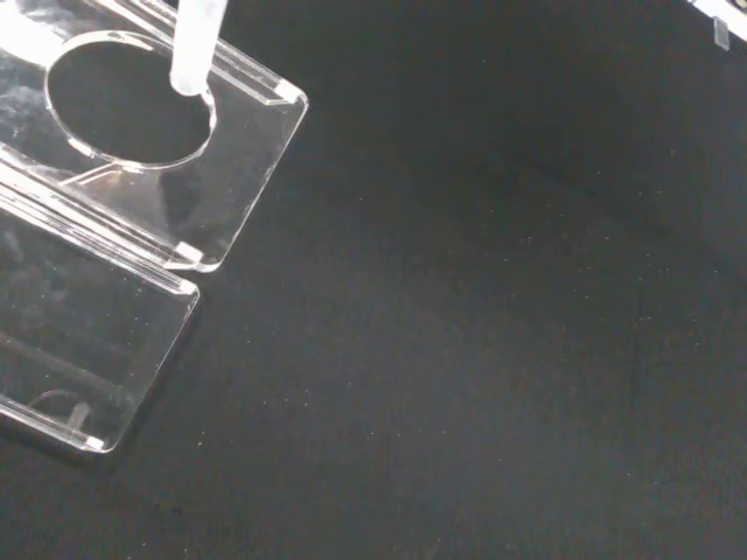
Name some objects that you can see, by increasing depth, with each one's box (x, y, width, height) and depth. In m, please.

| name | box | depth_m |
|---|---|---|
| clear acrylic plate | [0, 0, 308, 272] | 0.205 |
| clear acrylic plate | [0, 186, 198, 267] | 0.346 |

